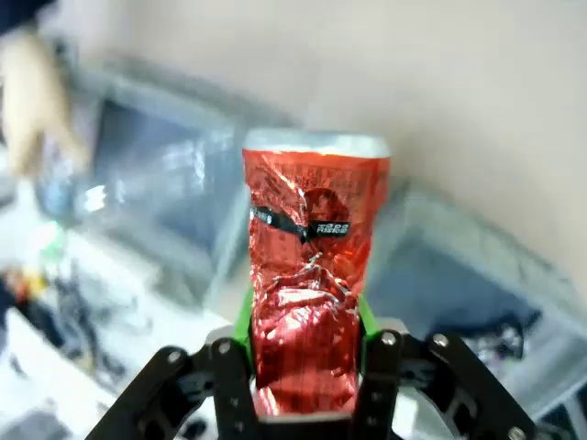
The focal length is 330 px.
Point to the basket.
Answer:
(477, 266)

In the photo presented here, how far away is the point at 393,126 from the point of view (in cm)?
29.4

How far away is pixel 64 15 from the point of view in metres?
0.333

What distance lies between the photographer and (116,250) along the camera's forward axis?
369mm

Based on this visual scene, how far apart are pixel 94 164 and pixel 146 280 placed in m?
0.179

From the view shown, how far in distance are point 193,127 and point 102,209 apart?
0.179 m

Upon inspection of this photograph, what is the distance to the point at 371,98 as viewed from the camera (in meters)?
0.290

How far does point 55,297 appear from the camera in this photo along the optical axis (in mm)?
741

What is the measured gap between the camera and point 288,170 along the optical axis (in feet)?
0.336

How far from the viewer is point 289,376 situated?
0.381ft

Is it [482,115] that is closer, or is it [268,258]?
[268,258]

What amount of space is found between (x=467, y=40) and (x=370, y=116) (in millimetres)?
122

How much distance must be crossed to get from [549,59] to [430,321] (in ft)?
1.017

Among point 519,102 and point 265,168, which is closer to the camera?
point 265,168

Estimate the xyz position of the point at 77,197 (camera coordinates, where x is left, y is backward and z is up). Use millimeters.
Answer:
(295, -391, 39)

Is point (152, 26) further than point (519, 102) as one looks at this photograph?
Yes

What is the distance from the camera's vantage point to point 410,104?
283mm

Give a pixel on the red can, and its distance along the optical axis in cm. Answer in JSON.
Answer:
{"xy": [312, 285], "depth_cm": 11.2}

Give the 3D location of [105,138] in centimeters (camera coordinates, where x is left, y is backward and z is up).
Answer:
(24.2, -37.5, 11.2)
